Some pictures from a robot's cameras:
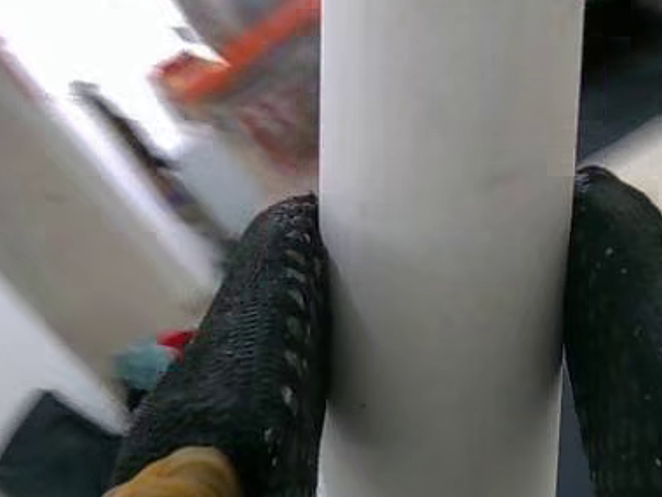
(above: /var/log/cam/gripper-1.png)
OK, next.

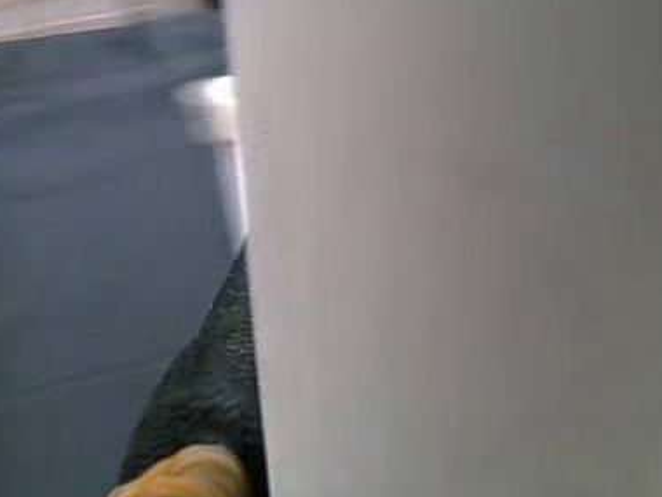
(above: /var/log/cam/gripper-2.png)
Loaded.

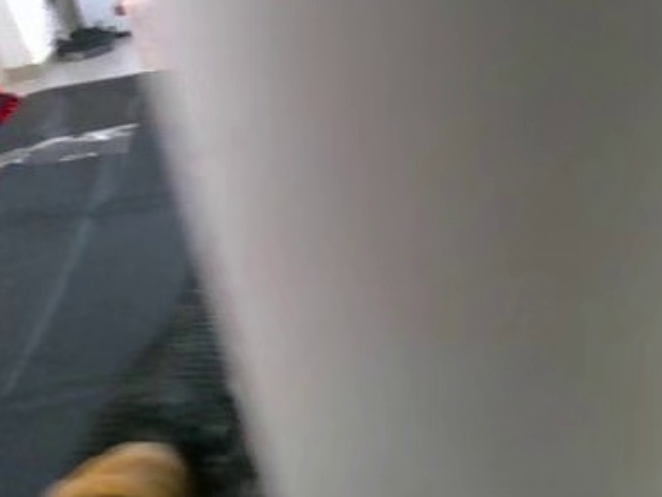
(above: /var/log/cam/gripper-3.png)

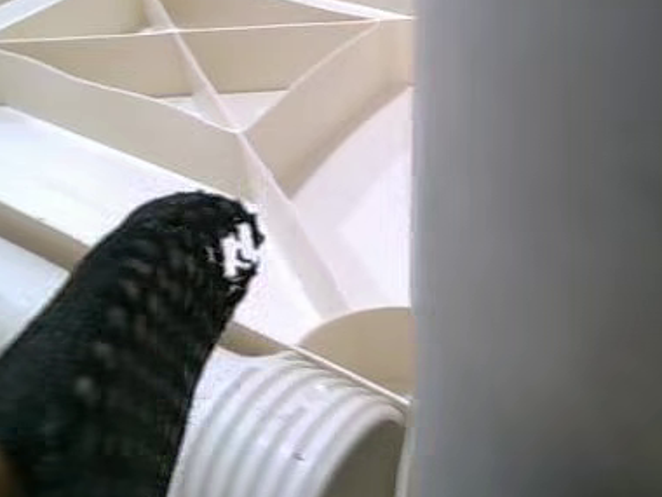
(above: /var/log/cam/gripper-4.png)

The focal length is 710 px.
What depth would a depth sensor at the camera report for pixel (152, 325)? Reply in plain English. Its depth is about 3.0in.
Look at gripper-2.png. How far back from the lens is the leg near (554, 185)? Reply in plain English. About 1.9in.
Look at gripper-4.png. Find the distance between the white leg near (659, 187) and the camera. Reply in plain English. Approximately 1.8in.
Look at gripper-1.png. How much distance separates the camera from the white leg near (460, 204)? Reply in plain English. Somewhere near 2.9in.
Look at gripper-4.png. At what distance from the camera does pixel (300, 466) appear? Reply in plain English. The camera is 5.4in from pixel (300, 466).
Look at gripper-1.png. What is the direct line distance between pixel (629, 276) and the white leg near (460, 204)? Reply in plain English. I'd say 0.7in.
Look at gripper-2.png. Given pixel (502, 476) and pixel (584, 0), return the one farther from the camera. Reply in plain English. Pixel (502, 476), by depth.
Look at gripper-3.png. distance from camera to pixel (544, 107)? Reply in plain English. Estimated at 1.8in.
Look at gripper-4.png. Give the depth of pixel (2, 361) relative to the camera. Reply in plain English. I'd estimate 2.8in.
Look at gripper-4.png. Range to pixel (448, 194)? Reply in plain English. About 2.3in.
